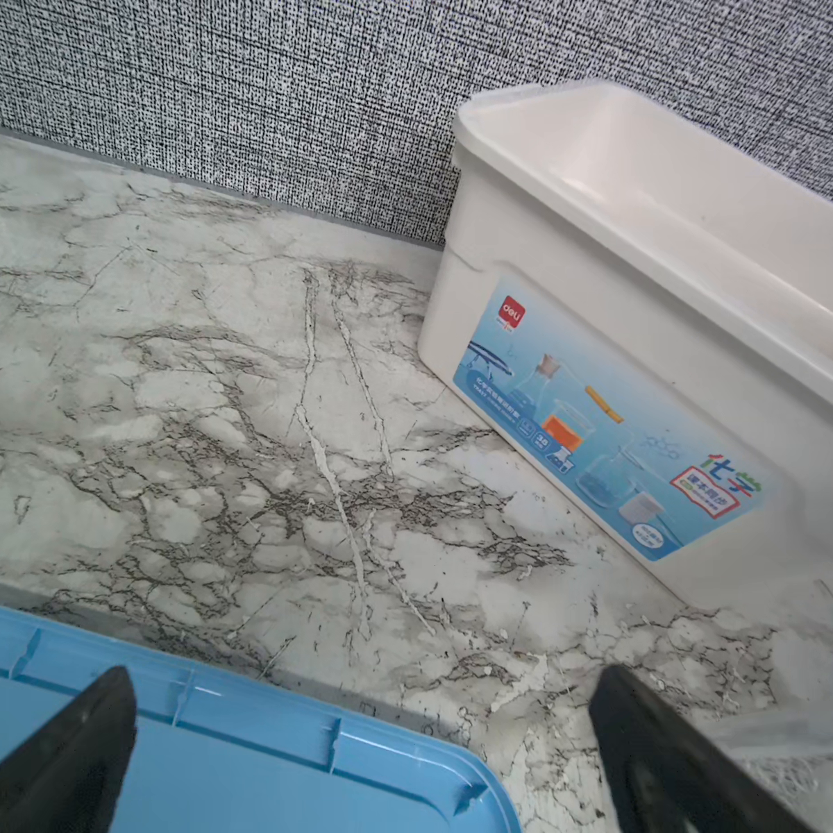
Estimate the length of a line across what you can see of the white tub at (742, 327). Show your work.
Physical size ≈ 26.6 cm
Opposite edges: (615, 536), (808, 191)
Size in the image = sqrt((808 - 615)^2 + (536 - 191)^2) = 395 px
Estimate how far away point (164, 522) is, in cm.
27.0
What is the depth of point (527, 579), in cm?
30.2
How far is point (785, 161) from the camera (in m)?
0.468
